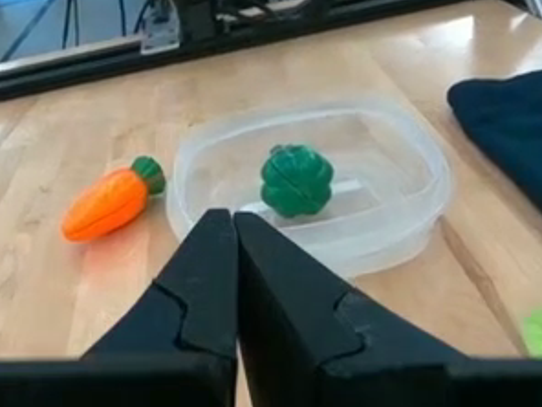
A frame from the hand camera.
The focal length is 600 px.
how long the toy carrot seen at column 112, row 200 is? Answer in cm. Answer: 8.9 cm
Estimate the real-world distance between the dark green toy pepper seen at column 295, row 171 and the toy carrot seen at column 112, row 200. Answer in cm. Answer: 13.9 cm
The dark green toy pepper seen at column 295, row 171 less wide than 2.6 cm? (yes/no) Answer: no
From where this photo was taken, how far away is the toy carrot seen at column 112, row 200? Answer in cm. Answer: 44.4 cm
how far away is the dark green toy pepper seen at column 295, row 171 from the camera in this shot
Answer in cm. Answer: 39.4 cm
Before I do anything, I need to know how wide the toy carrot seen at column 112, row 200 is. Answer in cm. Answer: 3.8 cm
